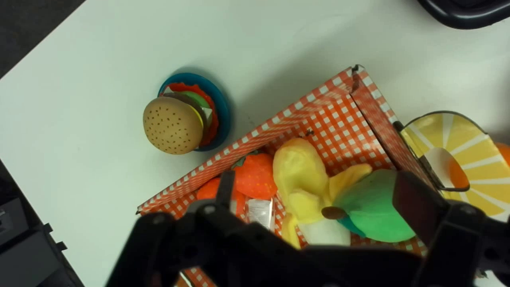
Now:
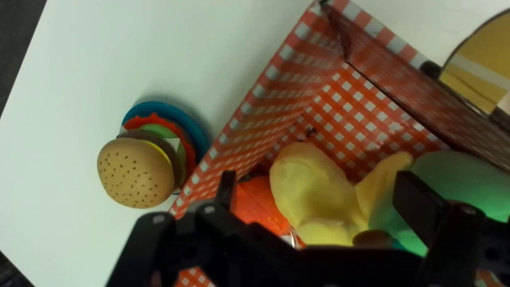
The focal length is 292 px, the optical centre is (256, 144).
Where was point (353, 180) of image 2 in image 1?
[329, 174]
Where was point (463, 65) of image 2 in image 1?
[414, 130]
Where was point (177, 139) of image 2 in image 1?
[210, 110]
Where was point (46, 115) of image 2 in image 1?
[90, 52]
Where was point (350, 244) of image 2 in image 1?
[320, 214]
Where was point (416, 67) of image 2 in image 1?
[391, 122]
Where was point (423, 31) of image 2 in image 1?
[404, 90]
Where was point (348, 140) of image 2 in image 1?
[333, 146]
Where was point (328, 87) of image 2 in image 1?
[332, 106]
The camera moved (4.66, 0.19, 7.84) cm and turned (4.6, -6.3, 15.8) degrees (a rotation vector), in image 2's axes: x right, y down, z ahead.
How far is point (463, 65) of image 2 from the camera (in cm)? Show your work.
Same point in image 1: (414, 130)
Lens distortion: small
Corrected for the turn = (414, 130) rotated by (-4.6, 6.3, -15.8) degrees = (449, 103)
Disparity in y = 103 - 65 = 38 px
Pixels from centre = 103 - 144 = -41 px
Depth = (focal length * move down - pixels from centre * move ahead) / disparity = (292 * 0.19 - (-41) * 7.84) / 38 = (55.48 - (-321.44)) / 38 = 376.92 / 38 = 9.9 cm
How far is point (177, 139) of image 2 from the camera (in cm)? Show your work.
Same point in image 1: (210, 110)
Lens distortion: small
Corrected for the turn = (210, 110) rotated by (-4.6, 6.3, -15.8) degrees = (238, 143)
Disparity in x = 238 - 177 = 61 px
Pixels from centre = 238 - 256 = -18 px
Depth = (focal length * move right - pixels from centre * move ahead) / disparity = (292 * 4.66 - (-18) * 7.84) / 61 = (1360.72 - (-141.12)) / 61 = 1501.84 / 61 = 24.6 cm
